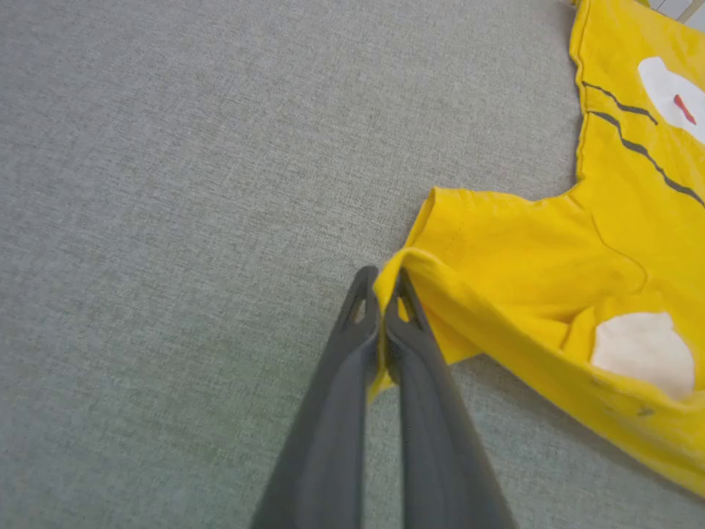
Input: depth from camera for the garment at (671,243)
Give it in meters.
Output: 0.167 meters.
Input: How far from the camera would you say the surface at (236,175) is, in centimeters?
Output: 14.4 centimeters.
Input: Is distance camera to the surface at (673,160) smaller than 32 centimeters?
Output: Yes.
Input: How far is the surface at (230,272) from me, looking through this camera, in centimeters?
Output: 13.2 centimeters.
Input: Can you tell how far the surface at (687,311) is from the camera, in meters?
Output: 0.153 meters.
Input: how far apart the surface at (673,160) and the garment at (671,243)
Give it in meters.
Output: 0.062 meters.
